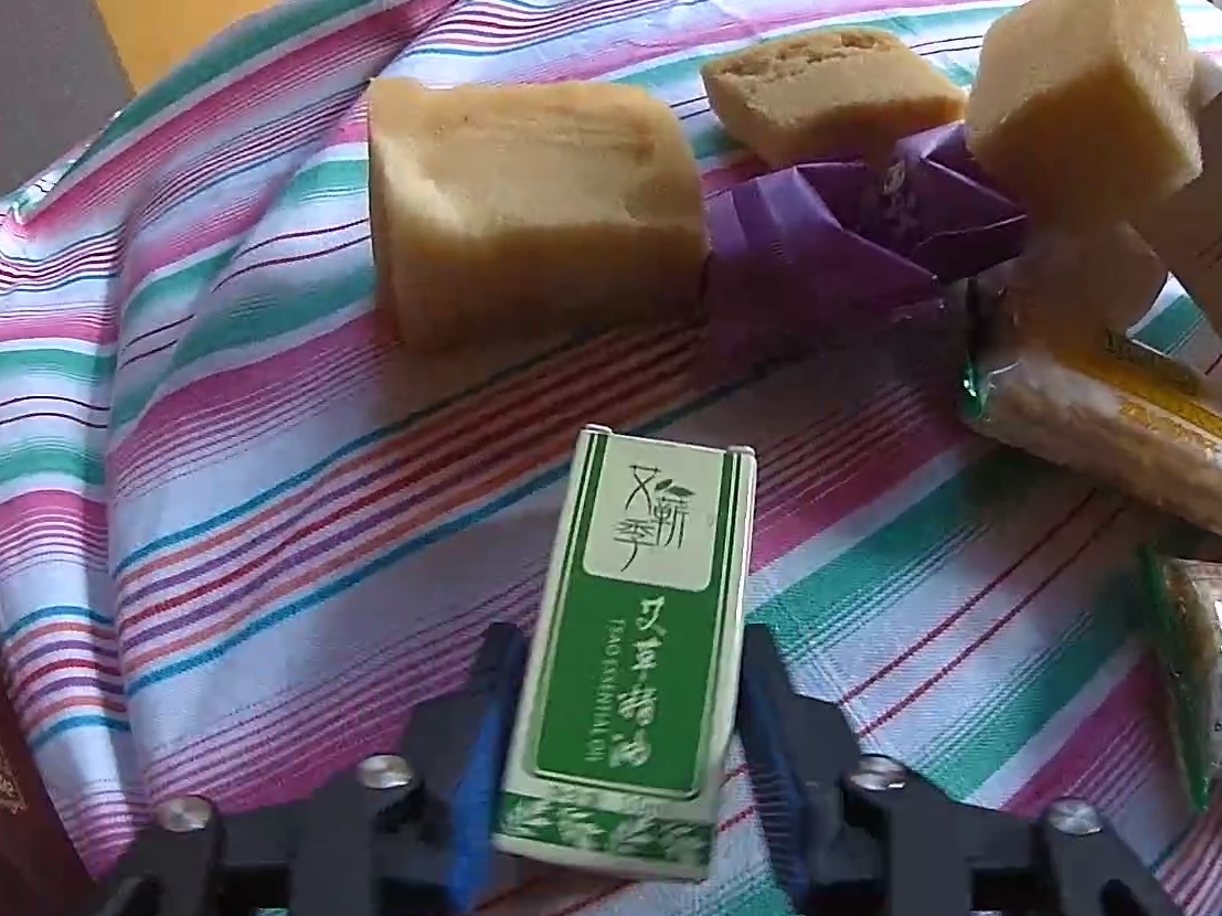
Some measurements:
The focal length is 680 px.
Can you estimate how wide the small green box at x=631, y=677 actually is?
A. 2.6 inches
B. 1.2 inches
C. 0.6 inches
B.
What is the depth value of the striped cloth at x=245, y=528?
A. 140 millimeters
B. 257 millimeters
A.
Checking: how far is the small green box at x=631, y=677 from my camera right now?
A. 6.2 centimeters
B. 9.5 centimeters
B.
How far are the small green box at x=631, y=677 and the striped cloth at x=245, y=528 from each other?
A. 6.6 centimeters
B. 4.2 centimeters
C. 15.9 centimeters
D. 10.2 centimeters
D.
